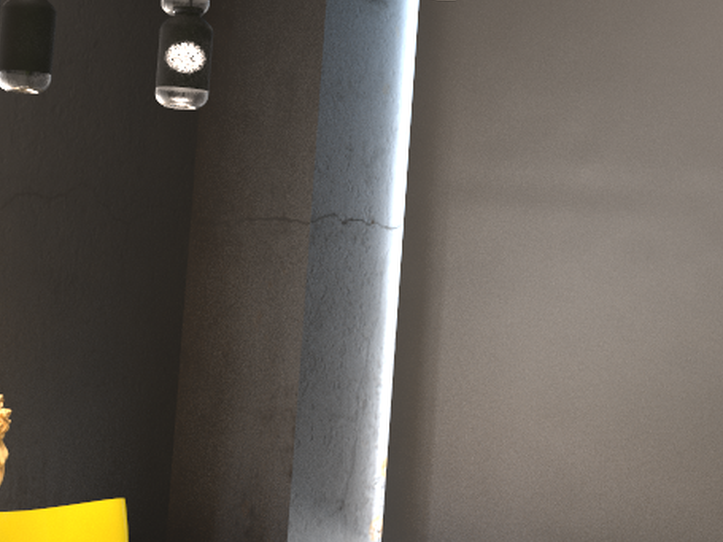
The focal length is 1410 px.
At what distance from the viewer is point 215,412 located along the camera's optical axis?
5270 mm

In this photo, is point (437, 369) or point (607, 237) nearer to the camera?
point (607, 237)

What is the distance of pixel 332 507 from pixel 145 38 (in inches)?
72.6

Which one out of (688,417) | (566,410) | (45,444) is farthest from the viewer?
(45,444)

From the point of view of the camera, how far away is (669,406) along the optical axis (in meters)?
4.41

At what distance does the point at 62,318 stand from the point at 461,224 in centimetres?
147

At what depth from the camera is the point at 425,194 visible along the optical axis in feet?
16.8

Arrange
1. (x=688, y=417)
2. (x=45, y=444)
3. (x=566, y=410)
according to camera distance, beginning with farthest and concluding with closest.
(x=45, y=444) > (x=566, y=410) > (x=688, y=417)

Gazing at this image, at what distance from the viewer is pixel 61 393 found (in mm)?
5065

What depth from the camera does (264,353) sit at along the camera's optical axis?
16.7ft

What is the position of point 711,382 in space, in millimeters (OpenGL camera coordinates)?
(1014, -317, -4316)

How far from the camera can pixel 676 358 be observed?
440cm

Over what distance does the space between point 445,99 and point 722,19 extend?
1099 mm

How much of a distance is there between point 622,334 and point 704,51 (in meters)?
0.91

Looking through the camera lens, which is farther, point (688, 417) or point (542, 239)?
point (542, 239)

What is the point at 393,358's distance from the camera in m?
5.27

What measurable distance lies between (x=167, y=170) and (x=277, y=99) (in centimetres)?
55

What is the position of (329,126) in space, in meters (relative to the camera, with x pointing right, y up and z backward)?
(-0.11, 0.51, -4.96)

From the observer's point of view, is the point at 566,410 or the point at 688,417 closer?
the point at 688,417

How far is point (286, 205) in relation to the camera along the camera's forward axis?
5019 millimetres

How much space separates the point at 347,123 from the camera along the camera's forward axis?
5015 millimetres

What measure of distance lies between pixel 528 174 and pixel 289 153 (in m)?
0.84

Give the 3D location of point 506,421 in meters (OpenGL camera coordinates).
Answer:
(0.47, -0.50, -4.85)
